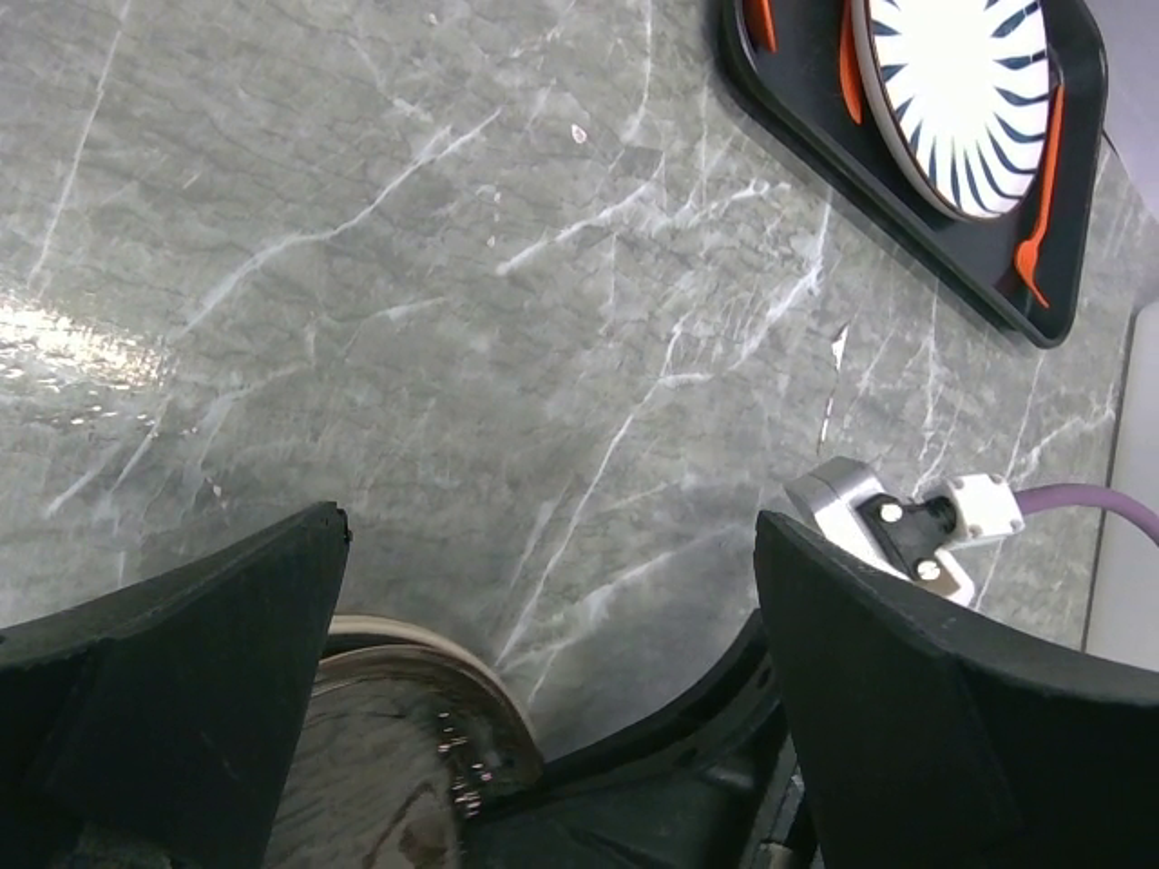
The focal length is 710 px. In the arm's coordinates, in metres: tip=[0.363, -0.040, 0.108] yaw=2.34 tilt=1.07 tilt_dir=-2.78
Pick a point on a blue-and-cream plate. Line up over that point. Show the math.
Blue-and-cream plate: pixel (955, 71)
Going straight down, the gripper lands at: (385, 505)
Gap right in the picture ~ 0.324 m
Gap up in the picture ~ 0.249 m
Picture right, in the arm's axes = (cos(yaw), sin(yaw)) = (cos(2.34), sin(2.34)) = (-0.696, 0.718)
Picture up, in the arm's axes = (-sin(yaw), cos(yaw)) = (-0.718, -0.696)
Move = gap right * picture right + gap up * picture up = 0.324 * (-0.696, 0.718) + 0.249 * (-0.718, -0.696) = (-0.404, 0.059) m
Goal = tip + move = (0.363, -0.040) + (-0.404, 0.059) = (-0.041, 0.019) m
Distance to move = sqrt((-0.404)**2 + 0.059**2) = 0.408 m
Lined up before the move (within 0.02 m)? 0.408 >= 0.02, so no
